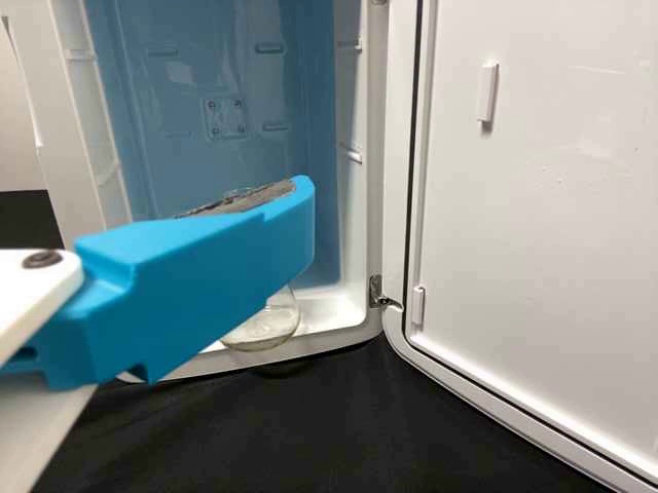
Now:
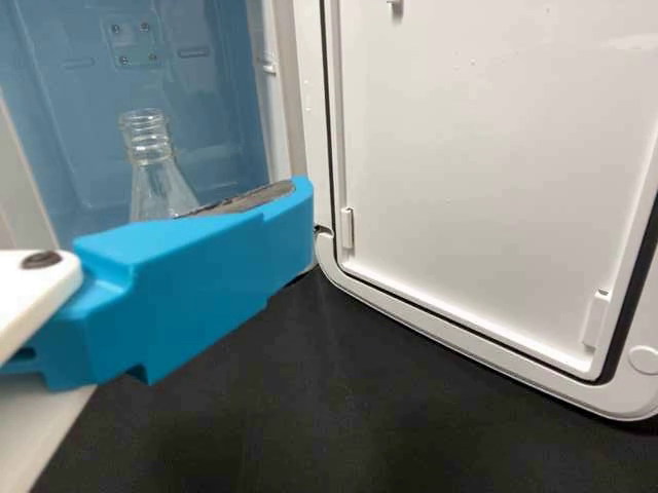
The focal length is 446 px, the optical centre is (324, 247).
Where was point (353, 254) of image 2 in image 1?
[421, 329]
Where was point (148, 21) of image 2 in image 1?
[241, 99]
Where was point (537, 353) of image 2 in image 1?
[613, 455]
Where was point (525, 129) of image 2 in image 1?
[610, 247]
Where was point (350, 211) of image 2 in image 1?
[422, 290]
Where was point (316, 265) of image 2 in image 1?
[380, 333]
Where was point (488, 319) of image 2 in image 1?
[561, 414]
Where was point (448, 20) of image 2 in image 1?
[537, 142]
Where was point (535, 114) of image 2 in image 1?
[620, 235]
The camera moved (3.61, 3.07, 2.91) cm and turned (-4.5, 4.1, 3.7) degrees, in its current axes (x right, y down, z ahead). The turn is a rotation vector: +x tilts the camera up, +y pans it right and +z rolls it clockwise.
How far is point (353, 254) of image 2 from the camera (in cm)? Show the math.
Match in image 1: (421, 329)
Lens distortion: small
Without the rotation = (421, 329) rotated by (4.5, -4.1, -3.7) degrees = (391, 287)
Parallax in x = 391 - 353 = 38 px
Pixels from centre = 391 - 324 = 67 px
Depth = (focal length * move right - pixels from centre * move ahead) / parallax = (446 * 3.61 - 67 * 2.91) / 38 = (1610.06 - 194.97) / 38 = 1415.09 / 38 = 37.2 cm
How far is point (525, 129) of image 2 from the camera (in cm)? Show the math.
Match in image 1: (610, 247)
Lens distortion: small
Without the rotation = (610, 247) rotated by (4.5, -4.1, -3.7) degrees = (566, 196)
Parallax in y = 196 - 129 = 67 px
Pixels from centre = 196 - 247 = -51 px
Depth = (focal length * move down - pixels from centre * move ahead) / parallax = (446 * 3.07 - (-51) * 2.91) / 67 = (1369.22 - (-148.41)) / 67 = 1517.63 / 67 = 22.7 cm
